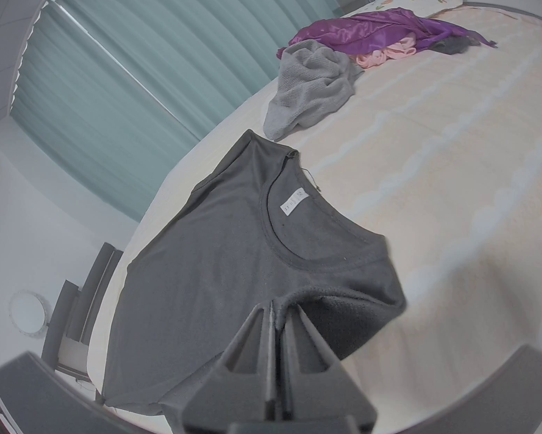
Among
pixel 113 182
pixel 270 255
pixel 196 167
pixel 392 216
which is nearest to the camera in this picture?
pixel 392 216

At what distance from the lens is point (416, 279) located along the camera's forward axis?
9.1 centimetres

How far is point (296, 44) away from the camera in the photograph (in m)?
0.24

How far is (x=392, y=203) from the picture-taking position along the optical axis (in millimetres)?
126

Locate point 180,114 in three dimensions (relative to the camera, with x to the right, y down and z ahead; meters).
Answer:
(-0.787, -0.875, 1.314)

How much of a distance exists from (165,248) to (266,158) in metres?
0.29

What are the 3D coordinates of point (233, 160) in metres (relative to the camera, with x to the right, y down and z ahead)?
(-0.072, -0.109, 0.334)

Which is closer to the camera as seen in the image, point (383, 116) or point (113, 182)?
point (383, 116)

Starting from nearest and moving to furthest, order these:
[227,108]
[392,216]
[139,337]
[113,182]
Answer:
[392,216], [139,337], [227,108], [113,182]

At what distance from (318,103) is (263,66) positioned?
132.5 cm

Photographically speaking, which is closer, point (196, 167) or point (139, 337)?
point (139, 337)

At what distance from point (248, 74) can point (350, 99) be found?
1.32 meters

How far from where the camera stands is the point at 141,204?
6.602 feet

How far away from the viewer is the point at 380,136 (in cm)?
16.7

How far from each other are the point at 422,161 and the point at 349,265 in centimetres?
11.1

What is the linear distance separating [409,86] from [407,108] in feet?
0.21

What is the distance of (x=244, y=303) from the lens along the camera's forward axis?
158 mm

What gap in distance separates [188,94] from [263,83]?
2.013ft

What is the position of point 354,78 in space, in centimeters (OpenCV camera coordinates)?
(16.6, -27.4, 28.0)

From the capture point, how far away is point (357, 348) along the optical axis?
0.09 meters

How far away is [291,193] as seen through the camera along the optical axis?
0.665 feet

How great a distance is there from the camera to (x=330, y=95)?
0.24 m
